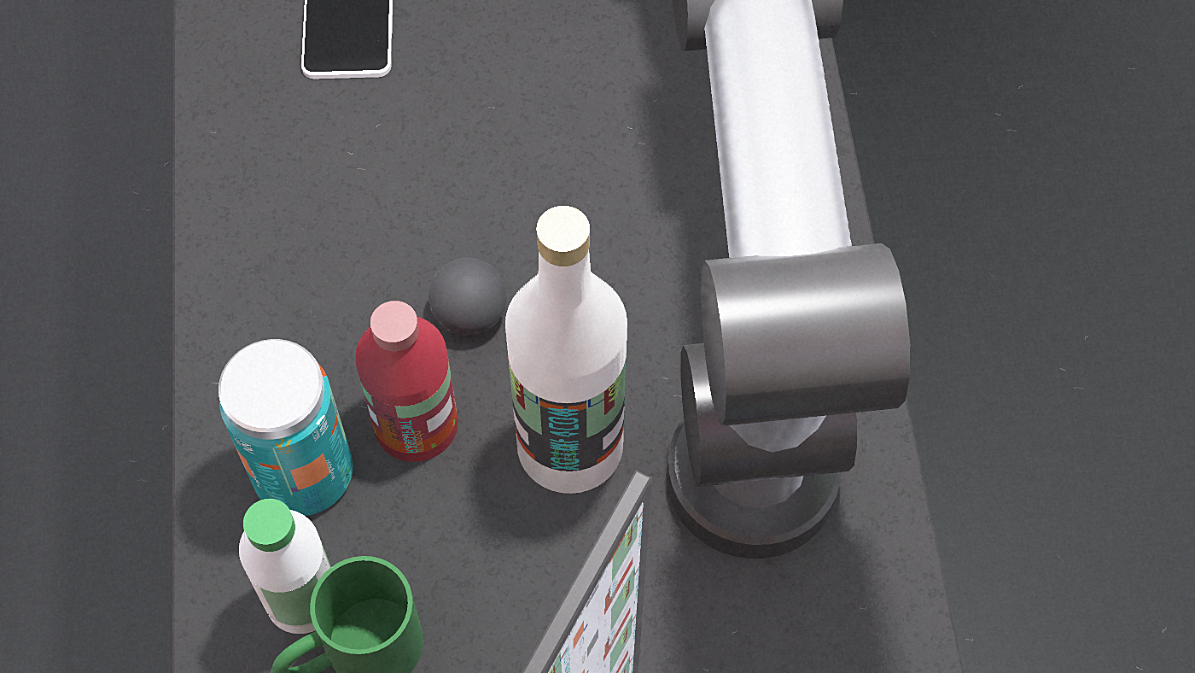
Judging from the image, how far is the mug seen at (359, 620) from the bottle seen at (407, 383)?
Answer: approximately 0.17m
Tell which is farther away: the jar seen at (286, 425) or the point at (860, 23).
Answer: the point at (860, 23)
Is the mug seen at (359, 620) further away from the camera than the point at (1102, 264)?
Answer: no
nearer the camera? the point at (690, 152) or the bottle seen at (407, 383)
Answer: the bottle seen at (407, 383)
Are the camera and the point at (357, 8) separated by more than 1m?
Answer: yes
